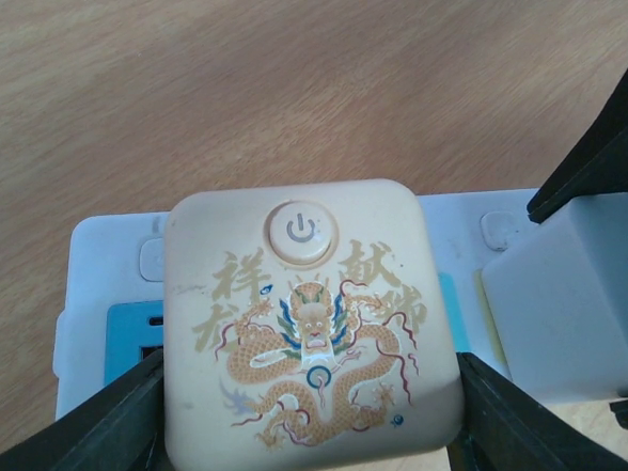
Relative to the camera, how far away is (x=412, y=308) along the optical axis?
0.083 m

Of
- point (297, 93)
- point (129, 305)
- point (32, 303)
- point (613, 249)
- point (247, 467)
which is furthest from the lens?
point (297, 93)

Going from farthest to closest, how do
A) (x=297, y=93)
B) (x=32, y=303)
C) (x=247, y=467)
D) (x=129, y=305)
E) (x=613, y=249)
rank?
(x=297, y=93), (x=32, y=303), (x=129, y=305), (x=613, y=249), (x=247, y=467)

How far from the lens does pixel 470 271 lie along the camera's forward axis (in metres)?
0.152

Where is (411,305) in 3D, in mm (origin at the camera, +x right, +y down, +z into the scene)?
(19, 14, 83)

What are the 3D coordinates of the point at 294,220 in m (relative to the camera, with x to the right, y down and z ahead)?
(-0.004, -0.003, 0.086)

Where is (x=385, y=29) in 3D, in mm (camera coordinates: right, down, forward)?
(40, -117, 233)

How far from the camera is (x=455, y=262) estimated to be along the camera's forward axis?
0.502 feet

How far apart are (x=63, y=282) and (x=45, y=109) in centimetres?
8.5

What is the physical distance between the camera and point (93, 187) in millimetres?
179

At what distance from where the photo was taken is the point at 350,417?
75mm

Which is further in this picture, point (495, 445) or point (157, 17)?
point (157, 17)

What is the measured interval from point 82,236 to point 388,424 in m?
0.112

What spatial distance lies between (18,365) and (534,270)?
0.179 meters

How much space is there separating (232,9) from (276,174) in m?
0.105

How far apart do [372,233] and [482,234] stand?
0.285ft

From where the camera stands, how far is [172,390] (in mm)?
76

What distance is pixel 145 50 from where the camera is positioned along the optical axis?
20.9 cm

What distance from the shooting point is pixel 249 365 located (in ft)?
0.252

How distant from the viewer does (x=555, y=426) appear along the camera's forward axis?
0.063m

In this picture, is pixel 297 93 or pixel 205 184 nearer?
pixel 205 184

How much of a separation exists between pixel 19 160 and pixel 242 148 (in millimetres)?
96

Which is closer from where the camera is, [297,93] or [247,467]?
[247,467]
